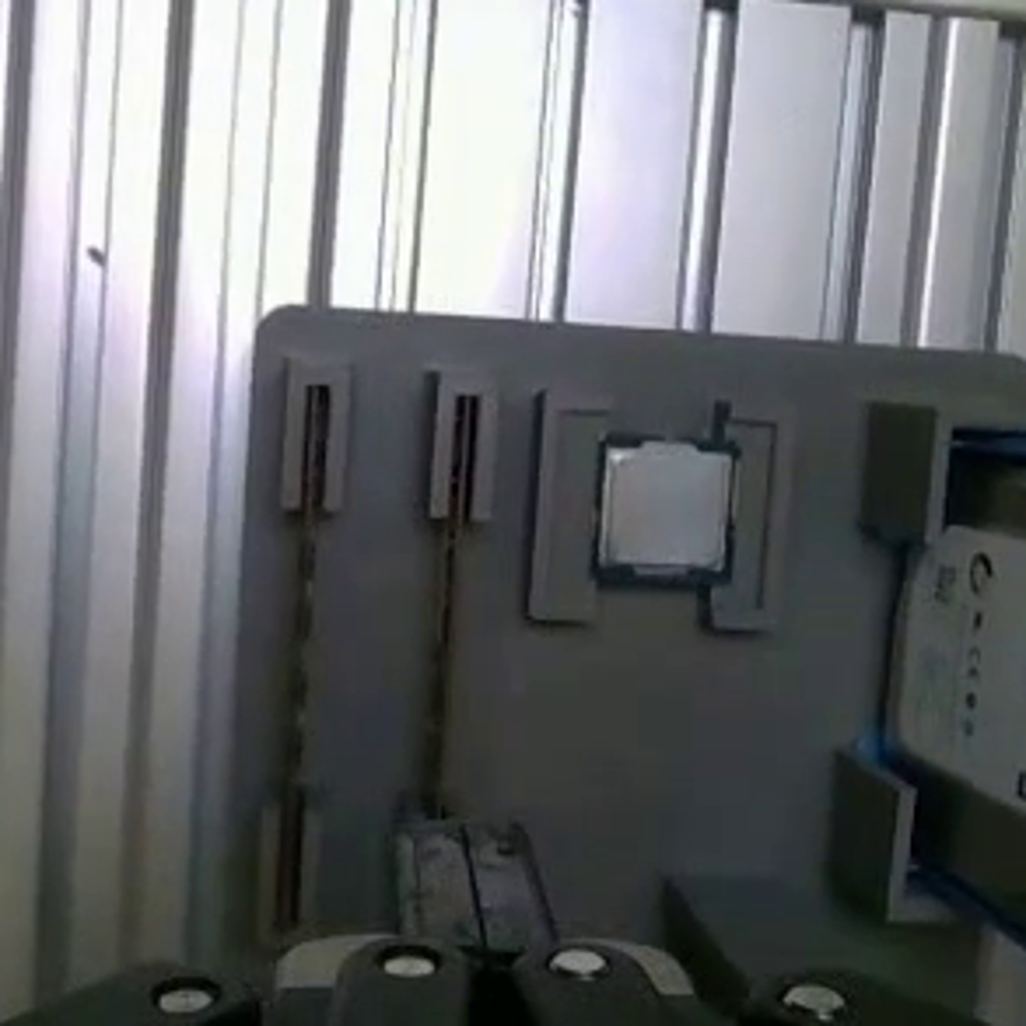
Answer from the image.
**Starting from the small square CPU chip, which way in the image do you go to reach the grey holder tray at pixel 639,747: up or down?
1: down
2: up**
1

**Is the small square CPU chip less broad than 1.5 centimeters?
1: No
2: Yes**
1

**in the image, relative to the ram, is the small square CPU chip left or right?
1: right
2: left**
1

**The grey holder tray at pixel 639,747 stays put; if you carried the ram there, would you move it right or left across the image?
1: right
2: left**
1

